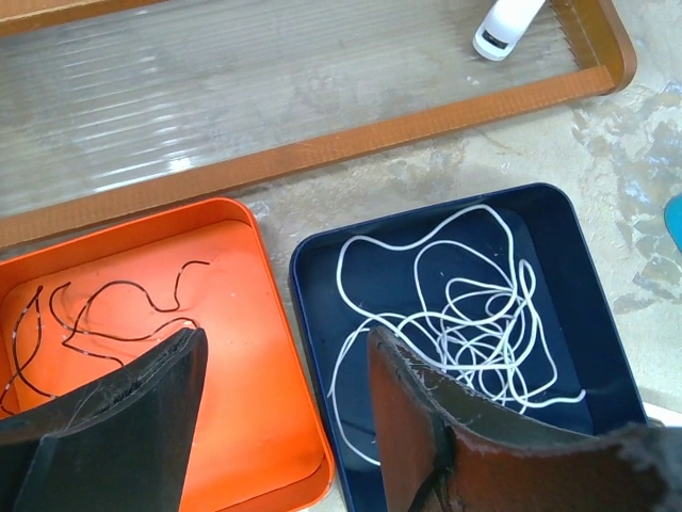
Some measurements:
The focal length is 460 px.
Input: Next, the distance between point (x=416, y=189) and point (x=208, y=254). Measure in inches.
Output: 6 in.
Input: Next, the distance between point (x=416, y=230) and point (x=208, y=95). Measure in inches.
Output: 7 in.
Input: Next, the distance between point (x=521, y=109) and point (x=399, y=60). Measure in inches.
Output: 4 in.
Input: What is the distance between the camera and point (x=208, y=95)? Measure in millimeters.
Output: 340 mm.
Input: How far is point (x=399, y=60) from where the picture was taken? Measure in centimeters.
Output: 37 cm.
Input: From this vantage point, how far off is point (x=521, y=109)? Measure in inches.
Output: 14 in.
